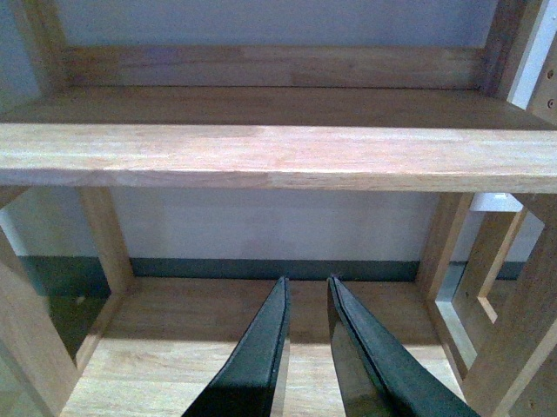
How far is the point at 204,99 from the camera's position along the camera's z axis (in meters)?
0.479

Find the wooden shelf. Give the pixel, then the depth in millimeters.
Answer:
(278, 156), 317 millimeters

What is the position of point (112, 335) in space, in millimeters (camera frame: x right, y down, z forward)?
(-317, 237, 657)

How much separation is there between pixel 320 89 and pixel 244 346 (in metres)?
0.504

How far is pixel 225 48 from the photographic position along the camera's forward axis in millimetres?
507

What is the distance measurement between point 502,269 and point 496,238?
0.097m

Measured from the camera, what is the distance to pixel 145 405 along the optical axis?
55.1 centimetres

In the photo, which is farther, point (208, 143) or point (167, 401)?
point (167, 401)

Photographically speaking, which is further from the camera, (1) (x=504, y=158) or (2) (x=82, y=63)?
(2) (x=82, y=63)

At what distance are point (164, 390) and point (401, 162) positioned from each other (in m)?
0.527

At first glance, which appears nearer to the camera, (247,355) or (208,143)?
(247,355)

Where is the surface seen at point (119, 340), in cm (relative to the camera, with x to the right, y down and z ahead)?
(-30.1, 24.3, 65.1)

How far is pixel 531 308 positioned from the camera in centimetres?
39.6

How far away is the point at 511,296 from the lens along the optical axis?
17.01 inches

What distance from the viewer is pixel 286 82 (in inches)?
20.90

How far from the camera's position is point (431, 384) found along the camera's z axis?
6.3 cm

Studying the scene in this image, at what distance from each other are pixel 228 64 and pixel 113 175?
301 millimetres

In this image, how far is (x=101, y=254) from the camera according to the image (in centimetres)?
68.5
